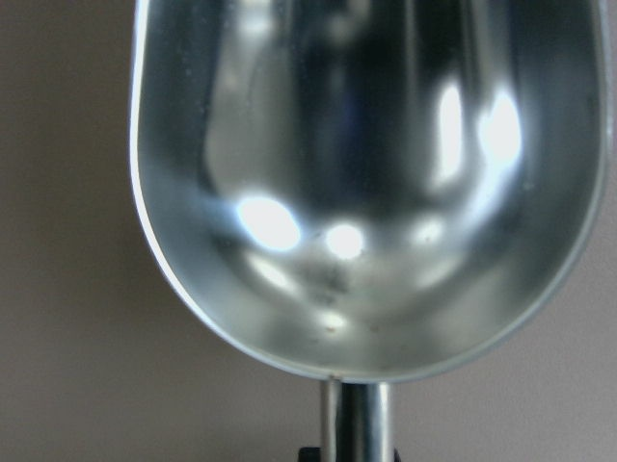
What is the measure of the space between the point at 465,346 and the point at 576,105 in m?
0.067

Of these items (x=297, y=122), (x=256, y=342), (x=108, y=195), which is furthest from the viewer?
(x=108, y=195)

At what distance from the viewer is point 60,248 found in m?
0.160

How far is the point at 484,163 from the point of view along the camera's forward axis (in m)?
0.125

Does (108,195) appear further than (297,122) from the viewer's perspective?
Yes

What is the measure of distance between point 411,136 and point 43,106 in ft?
0.393

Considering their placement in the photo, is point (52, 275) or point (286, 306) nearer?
point (286, 306)

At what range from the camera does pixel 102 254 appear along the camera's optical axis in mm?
160

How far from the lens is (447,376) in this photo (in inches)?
6.67

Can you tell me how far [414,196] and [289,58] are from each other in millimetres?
53

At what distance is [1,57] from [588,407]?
245 millimetres

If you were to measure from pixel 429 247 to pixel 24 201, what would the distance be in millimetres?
138

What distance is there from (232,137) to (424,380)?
0.115m

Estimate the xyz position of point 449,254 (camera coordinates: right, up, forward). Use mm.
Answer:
(39, -7, 125)

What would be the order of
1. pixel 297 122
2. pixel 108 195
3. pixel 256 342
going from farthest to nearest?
pixel 108 195
pixel 297 122
pixel 256 342

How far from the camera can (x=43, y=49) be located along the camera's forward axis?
0.143m

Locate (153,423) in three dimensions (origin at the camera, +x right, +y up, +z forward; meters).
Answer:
(-0.062, -0.077, 0.177)

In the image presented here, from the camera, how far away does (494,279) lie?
0.392 feet

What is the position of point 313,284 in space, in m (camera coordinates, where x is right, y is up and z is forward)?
(0.001, -0.015, 0.124)

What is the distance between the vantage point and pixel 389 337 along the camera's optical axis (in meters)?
0.114

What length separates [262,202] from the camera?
127mm

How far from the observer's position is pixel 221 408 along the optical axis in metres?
0.175

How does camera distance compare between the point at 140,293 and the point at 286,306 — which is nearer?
the point at 286,306
